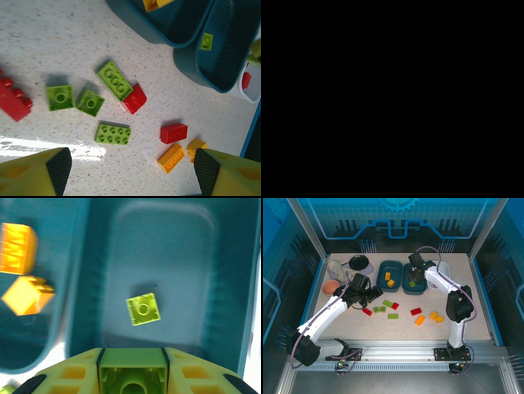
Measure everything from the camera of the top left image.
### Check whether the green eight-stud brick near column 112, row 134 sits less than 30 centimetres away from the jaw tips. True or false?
True.

